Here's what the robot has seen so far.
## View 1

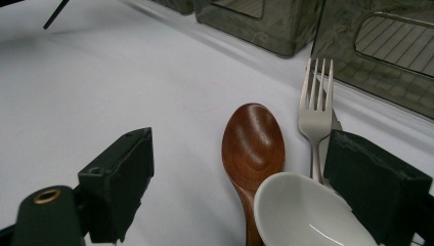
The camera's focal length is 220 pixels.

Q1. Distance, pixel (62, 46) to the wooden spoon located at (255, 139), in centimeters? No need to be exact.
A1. Looks like 29 cm.

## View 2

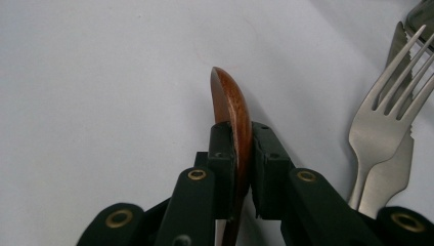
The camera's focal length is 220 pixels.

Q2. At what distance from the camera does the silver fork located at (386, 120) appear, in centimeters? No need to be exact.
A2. Approximately 11 cm.

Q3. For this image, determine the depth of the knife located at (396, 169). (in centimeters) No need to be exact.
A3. About 10 cm from the camera.

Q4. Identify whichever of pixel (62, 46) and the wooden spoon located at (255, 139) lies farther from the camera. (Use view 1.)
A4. Pixel (62, 46) is the farther one.

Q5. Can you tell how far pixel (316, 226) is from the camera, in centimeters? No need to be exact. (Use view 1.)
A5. Roughly 11 cm from the viewpoint.

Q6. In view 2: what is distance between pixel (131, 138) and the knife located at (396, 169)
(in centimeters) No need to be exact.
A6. 13 cm

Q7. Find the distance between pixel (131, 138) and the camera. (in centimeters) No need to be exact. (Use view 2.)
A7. Looks like 12 cm.

